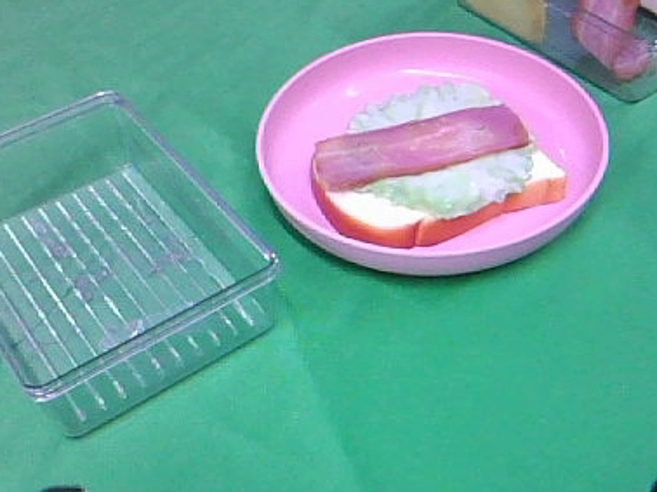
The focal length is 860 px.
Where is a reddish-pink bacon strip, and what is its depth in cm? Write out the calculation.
Position in the image: (358, 159)
Edges: (315, 169), (520, 122)
Size in pixels = sqrt((520 - 315)**2 + (169 - 122)**2) = 210 px
True size ~ 12.7 cm
Distance = focal length * true size / size in pixels = 860 * 12.7 / 210 = 52.0 cm
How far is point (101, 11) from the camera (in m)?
0.682
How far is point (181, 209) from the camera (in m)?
0.512
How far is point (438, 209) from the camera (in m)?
0.485
